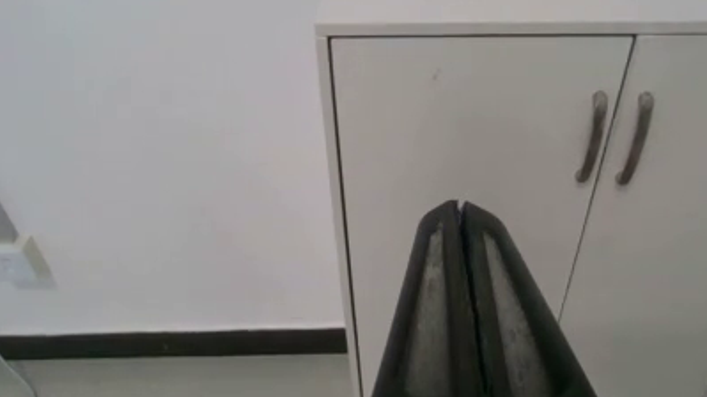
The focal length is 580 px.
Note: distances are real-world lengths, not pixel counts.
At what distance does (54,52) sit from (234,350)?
557 millimetres

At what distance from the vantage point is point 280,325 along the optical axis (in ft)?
3.288

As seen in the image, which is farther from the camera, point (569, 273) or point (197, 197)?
point (197, 197)

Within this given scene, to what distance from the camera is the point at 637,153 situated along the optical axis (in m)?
0.465

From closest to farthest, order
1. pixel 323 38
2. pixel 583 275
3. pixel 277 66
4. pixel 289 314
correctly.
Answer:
pixel 323 38 → pixel 583 275 → pixel 277 66 → pixel 289 314

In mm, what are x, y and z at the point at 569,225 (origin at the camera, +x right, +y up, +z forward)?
(201, -25, 521)

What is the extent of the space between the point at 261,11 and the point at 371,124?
292mm

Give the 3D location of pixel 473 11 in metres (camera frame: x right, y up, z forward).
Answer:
(0.087, 0.134, 0.422)

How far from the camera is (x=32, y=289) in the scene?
37.89 inches

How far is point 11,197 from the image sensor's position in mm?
851

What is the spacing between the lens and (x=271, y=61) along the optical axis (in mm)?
708

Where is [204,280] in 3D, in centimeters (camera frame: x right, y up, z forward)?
(-23.4, -13.2, 94.0)

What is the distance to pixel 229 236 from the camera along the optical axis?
0.878 meters

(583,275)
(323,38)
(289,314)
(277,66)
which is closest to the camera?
(323,38)

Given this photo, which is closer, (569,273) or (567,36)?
(567,36)

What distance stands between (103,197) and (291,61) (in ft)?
1.133

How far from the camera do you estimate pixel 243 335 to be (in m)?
1.014

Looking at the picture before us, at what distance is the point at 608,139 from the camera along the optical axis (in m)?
0.464

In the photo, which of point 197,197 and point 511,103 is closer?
point 511,103

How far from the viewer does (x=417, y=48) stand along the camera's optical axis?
0.416 meters

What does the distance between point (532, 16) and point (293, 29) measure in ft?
1.112

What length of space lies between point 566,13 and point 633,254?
256 millimetres

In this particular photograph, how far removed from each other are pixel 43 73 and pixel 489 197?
55.7 cm
